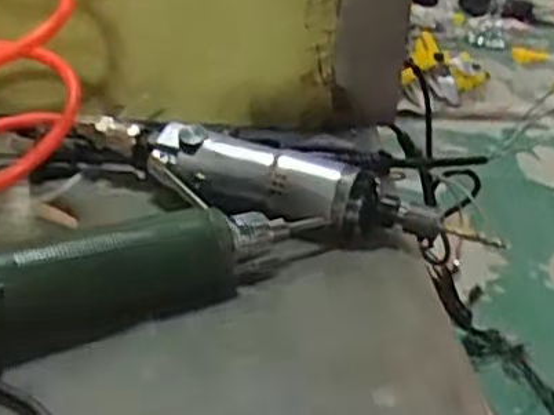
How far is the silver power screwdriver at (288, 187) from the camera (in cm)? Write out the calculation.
Edges: (97, 143), (439, 212)
Real span parallel to the image plane: about 21.3 cm
Span in pixels = sqrt((439 - 97)^2 + (212 - 143)^2) = 349 px
Focal length: about 820 px
Distance = focal length * real span / span in pixels = 820 * 21.3 / 349 = 50.0 cm
